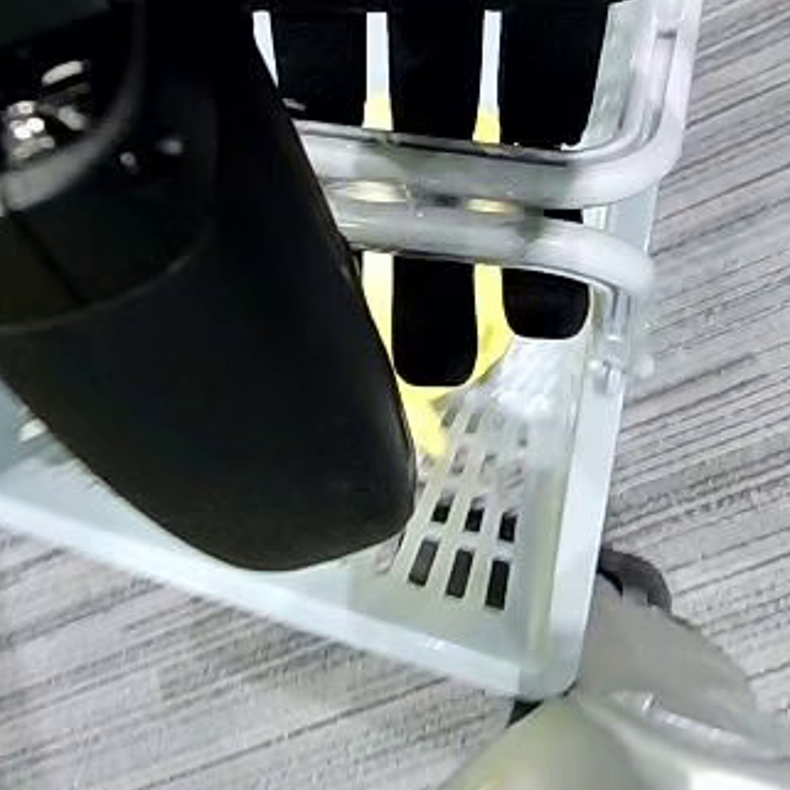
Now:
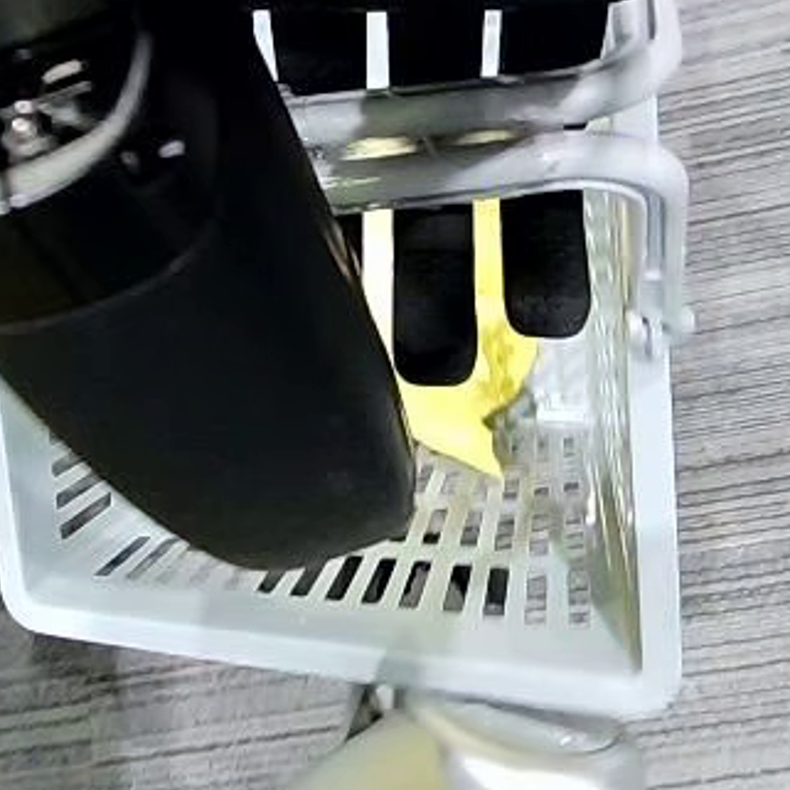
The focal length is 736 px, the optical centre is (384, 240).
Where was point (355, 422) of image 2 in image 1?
on the gripper
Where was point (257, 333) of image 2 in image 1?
on the gripper
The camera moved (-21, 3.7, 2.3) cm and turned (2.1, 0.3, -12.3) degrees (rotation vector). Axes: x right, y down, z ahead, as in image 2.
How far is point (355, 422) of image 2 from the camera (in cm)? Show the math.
Same point in image 1: it moves with the camera, so can't triangulate
Depth ≈ 7.7 cm
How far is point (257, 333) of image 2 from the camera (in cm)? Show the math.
Same point in image 1: it moves with the camera, so can't triangulate
Depth ≈ 6.4 cm
